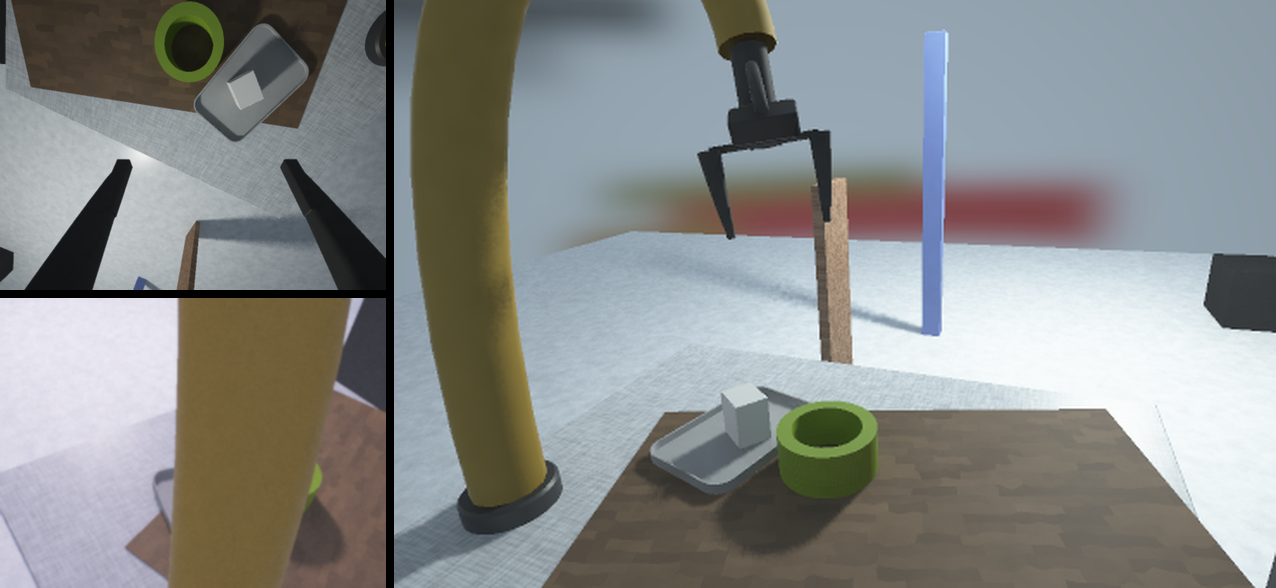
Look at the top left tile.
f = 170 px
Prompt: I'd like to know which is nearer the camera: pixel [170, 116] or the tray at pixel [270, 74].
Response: the tray at pixel [270, 74]

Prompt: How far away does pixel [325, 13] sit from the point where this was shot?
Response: ~26.5 centimetres

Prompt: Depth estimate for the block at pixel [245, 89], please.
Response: ~26.5 centimetres

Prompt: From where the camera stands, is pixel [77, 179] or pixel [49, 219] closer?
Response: pixel [77, 179]

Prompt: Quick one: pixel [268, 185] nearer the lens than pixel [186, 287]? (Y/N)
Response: Y

